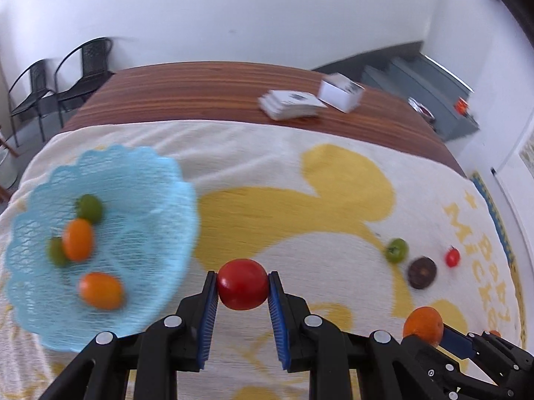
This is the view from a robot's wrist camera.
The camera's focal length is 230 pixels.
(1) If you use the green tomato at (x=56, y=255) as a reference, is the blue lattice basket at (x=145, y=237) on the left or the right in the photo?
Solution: right
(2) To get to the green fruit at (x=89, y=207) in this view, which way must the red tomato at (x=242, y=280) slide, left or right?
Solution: left
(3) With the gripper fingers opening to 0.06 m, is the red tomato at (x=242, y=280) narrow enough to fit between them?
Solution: yes
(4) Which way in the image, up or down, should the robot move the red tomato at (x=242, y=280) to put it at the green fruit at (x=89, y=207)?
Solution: up
